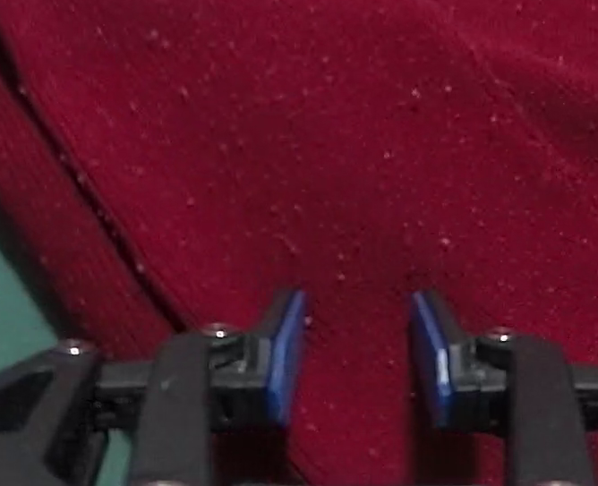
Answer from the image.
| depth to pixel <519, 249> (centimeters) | 17.2 |
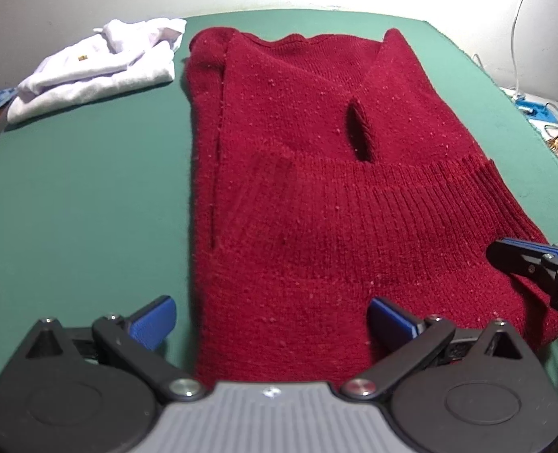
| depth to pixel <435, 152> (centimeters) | 21.0 |
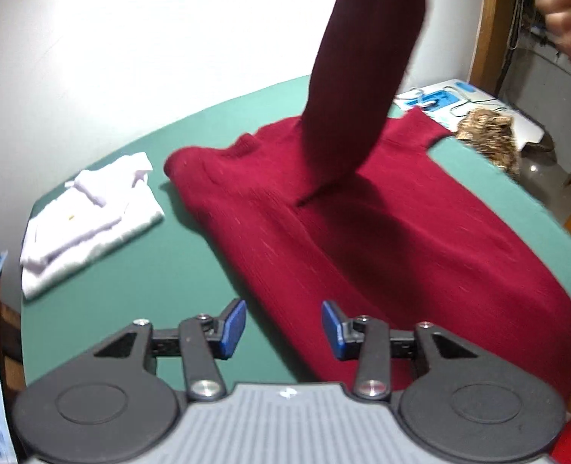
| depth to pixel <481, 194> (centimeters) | 33.7 |
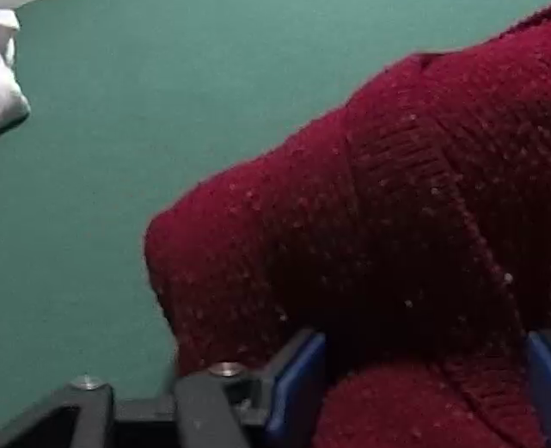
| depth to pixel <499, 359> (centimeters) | 13.5 |
